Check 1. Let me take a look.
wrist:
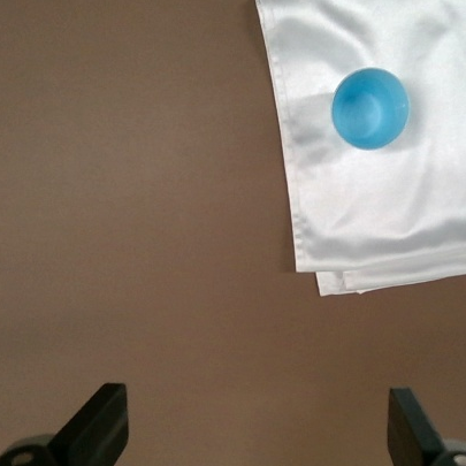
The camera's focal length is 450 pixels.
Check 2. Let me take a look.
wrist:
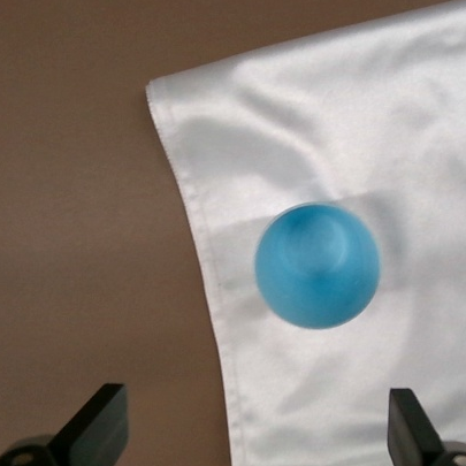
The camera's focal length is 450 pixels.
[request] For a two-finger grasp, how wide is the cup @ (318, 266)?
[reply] About 7.5 cm, judging by the image.
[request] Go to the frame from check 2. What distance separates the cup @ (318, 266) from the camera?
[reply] I'd say 25.8 cm.
